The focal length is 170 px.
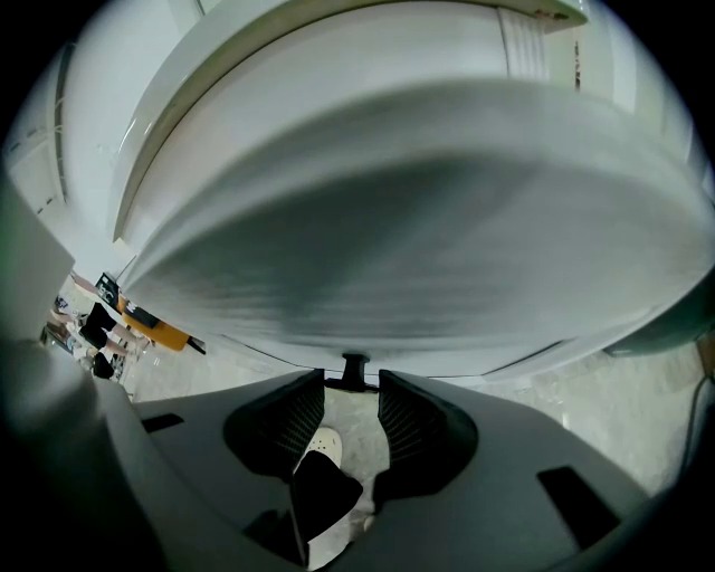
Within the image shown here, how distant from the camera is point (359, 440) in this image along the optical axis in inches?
17.10

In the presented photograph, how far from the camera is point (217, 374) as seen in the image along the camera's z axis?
28.49 inches

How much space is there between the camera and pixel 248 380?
645mm

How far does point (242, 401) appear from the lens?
5.5 cm

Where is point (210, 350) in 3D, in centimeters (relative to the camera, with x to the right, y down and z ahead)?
(-90.6, 40.3, 82.4)

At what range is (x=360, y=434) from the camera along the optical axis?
44.8 centimetres

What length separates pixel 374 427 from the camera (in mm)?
451

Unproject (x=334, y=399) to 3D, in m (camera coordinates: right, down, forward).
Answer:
(-0.076, 0.408, 0.537)

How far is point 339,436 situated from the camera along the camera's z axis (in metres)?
0.455

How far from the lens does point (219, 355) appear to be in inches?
30.73

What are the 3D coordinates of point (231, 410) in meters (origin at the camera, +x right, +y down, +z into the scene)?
(-0.048, 0.048, 0.047)

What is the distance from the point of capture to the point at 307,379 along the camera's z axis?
0.086m
